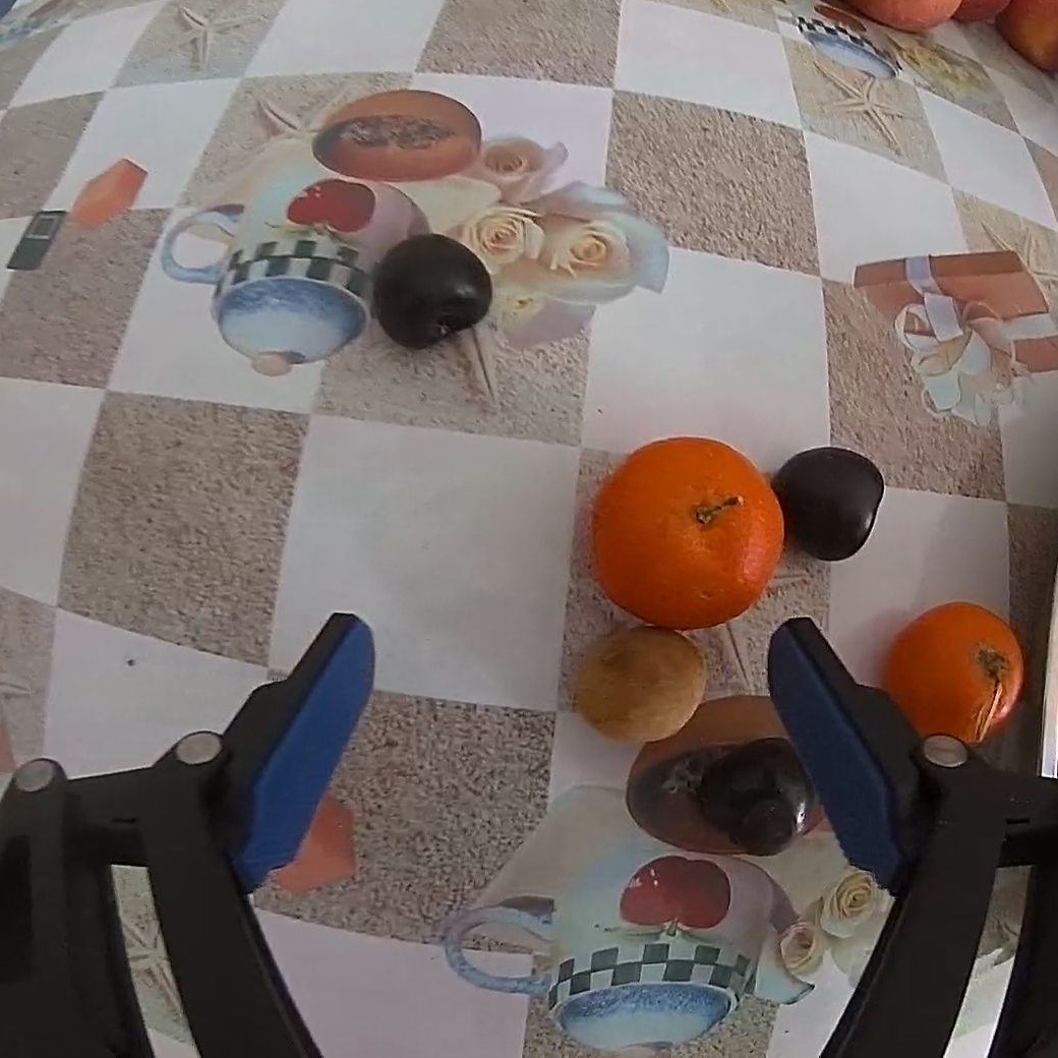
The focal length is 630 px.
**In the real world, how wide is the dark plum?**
0.028 m

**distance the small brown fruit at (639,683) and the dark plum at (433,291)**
0.093 m

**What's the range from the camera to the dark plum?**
0.134 m

